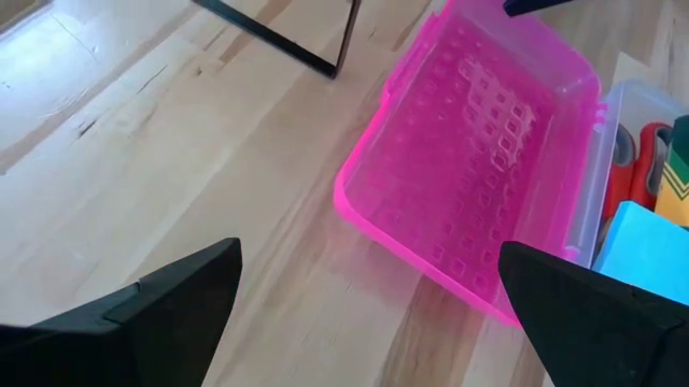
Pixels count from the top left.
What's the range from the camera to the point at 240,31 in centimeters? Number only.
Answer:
24.8
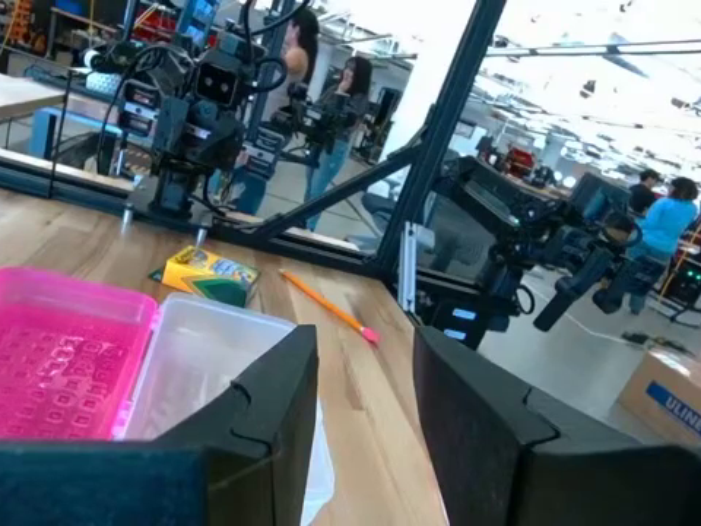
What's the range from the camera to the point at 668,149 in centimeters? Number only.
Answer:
382.8
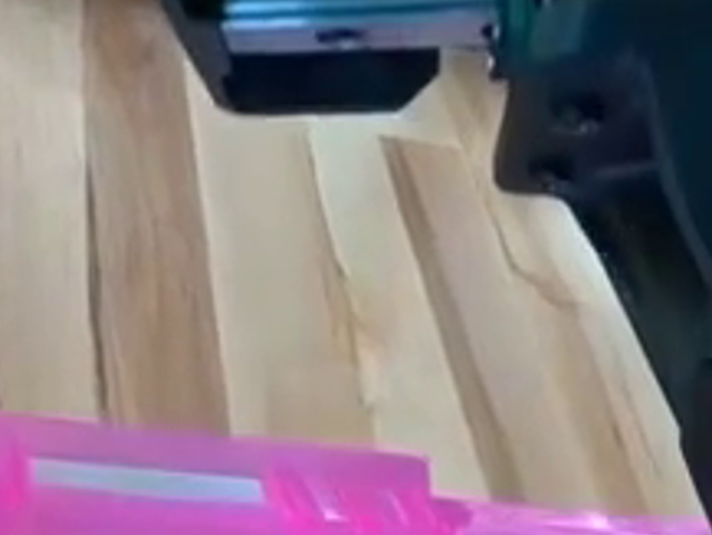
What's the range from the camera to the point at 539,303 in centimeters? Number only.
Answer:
43.8
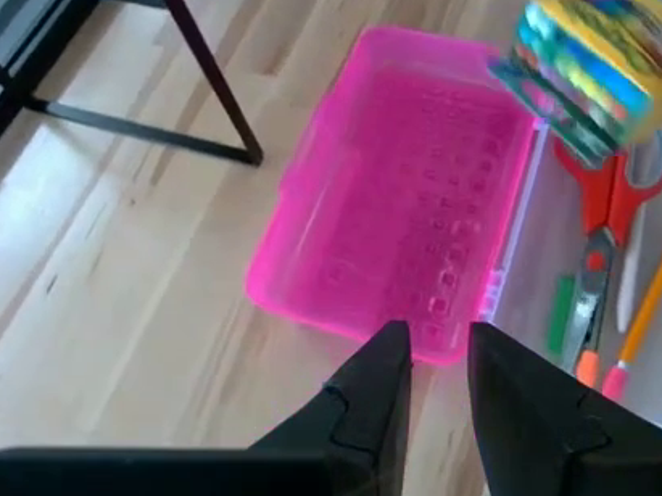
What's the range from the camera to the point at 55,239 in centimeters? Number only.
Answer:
38.2
